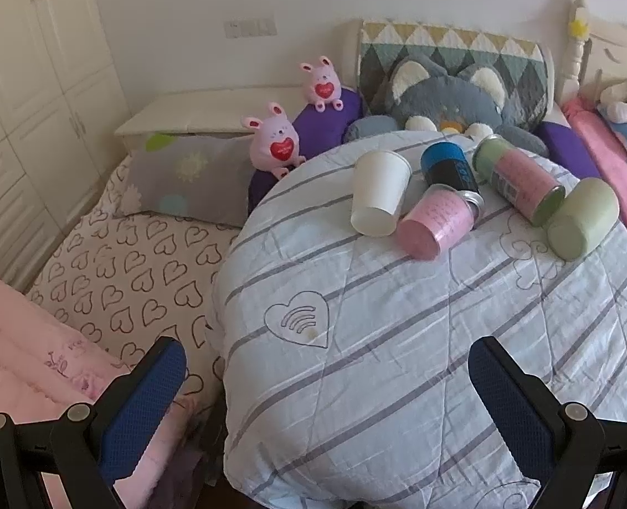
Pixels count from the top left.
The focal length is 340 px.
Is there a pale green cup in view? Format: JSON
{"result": true}
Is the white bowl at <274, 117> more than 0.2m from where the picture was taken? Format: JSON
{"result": null}
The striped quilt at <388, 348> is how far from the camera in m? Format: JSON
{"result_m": 0.298}
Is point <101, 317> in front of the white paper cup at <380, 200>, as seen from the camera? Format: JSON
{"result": false}
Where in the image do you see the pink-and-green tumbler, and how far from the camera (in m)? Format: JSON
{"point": [521, 179], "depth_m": 0.367}
